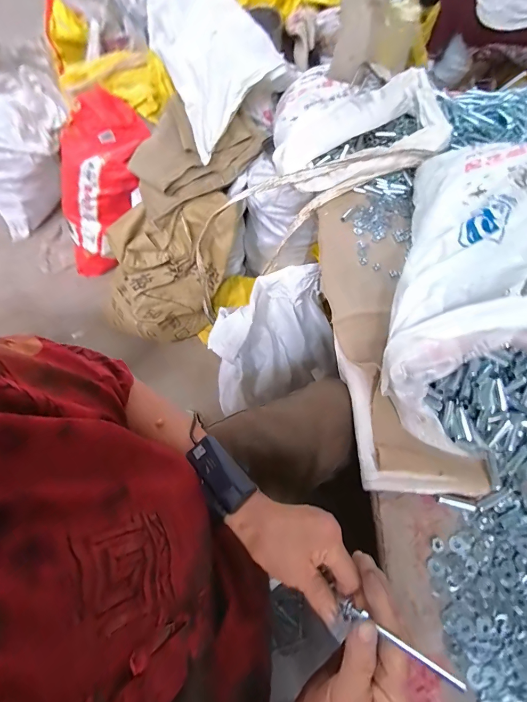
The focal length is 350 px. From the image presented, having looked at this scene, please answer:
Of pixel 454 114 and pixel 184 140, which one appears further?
pixel 184 140

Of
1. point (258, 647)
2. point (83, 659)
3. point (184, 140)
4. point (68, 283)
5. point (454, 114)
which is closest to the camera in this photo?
point (83, 659)

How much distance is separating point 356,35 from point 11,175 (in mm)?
1100

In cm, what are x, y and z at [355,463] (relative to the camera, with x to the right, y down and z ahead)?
(12.4, 14.9, 47.3)

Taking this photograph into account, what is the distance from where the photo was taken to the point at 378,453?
452 millimetres

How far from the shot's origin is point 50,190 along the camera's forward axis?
1.224 metres

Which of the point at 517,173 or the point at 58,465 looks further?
the point at 517,173

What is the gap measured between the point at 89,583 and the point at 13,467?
75 mm

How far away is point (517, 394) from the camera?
479 mm

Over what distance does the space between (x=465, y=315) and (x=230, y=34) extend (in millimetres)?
920

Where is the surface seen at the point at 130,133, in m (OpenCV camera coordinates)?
(-0.380, -0.624, 0.999)

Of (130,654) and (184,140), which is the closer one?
(130,654)

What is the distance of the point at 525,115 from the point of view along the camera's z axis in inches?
30.35

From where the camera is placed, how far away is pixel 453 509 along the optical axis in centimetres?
43.3

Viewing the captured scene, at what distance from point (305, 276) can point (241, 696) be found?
2.124 feet

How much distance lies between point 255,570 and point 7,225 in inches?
56.57

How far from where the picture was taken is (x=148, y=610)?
22.2 cm

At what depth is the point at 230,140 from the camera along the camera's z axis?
950 mm

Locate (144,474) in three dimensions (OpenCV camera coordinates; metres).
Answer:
(-0.086, 0.090, 0.258)

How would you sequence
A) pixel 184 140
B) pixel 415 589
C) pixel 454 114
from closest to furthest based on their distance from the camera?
pixel 415 589 < pixel 454 114 < pixel 184 140

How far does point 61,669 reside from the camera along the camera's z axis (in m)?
0.170

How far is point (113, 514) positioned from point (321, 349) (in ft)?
2.187

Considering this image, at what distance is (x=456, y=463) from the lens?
0.447 meters
